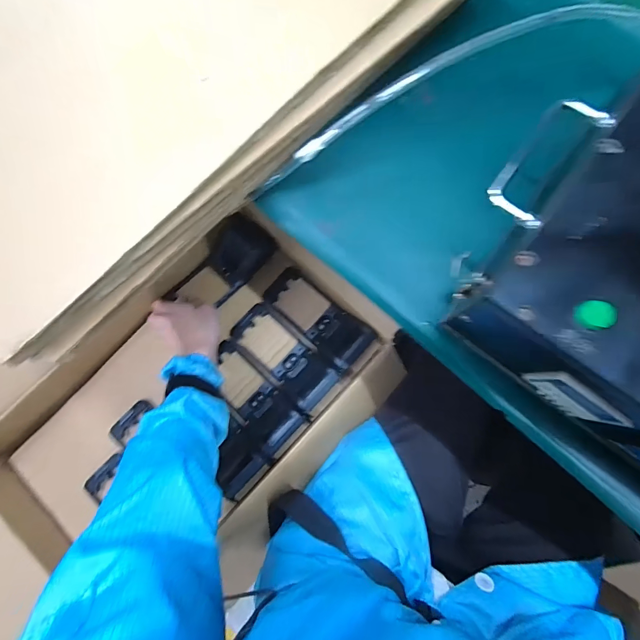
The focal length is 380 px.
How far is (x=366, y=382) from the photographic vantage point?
0.537m

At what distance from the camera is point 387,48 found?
307 millimetres

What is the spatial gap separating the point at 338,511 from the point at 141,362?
37.5 centimetres

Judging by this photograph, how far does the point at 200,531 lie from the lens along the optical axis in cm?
32.6

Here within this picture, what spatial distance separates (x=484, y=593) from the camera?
41.4 cm

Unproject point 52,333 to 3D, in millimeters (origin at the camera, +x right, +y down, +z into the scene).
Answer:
(-207, 11, 295)

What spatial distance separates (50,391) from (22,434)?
0.270ft

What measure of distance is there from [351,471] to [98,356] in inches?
16.77

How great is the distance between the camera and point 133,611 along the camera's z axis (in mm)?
242

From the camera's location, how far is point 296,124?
0.308 metres

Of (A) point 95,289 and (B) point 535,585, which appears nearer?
(A) point 95,289

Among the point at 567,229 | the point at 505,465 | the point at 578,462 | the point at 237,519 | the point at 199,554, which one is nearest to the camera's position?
the point at 567,229

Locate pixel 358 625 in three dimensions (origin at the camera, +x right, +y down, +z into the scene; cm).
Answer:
(2.8, 22.5, 28.1)

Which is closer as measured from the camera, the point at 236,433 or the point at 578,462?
the point at 578,462

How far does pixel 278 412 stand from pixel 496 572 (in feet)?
1.089

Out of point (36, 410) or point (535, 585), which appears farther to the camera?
point (36, 410)

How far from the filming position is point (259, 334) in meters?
0.599

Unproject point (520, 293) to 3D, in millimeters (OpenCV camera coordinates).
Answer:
(117, -15, 222)

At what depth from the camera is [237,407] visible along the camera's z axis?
57.5 cm

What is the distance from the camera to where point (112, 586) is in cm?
26.5

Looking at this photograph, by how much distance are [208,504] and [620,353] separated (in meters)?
0.340

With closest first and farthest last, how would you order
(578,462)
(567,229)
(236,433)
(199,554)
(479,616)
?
(567,229)
(578,462)
(199,554)
(479,616)
(236,433)

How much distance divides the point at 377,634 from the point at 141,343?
0.497 m
